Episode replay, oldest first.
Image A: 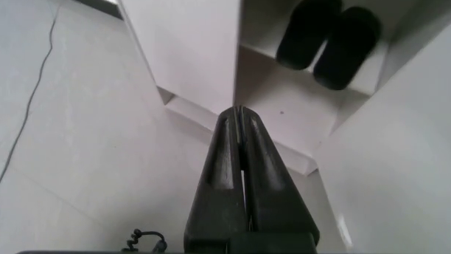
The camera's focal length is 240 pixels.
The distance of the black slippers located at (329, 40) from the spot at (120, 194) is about 78.3cm.
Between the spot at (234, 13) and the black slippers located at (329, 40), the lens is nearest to the spot at (234, 13).
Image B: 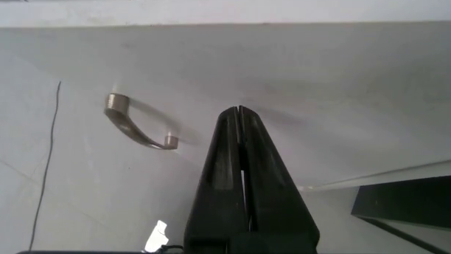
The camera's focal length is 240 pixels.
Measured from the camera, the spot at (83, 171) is 101.7cm away.
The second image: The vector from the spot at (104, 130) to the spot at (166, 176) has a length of 36.4cm.
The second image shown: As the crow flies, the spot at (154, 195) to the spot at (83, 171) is 34.6cm.
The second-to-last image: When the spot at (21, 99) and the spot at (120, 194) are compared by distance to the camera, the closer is the spot at (120, 194).
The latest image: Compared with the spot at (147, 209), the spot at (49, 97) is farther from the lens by 21.5cm.
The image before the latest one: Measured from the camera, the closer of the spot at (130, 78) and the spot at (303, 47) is the spot at (303, 47).
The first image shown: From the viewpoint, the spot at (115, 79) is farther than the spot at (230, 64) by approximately 55.6cm.
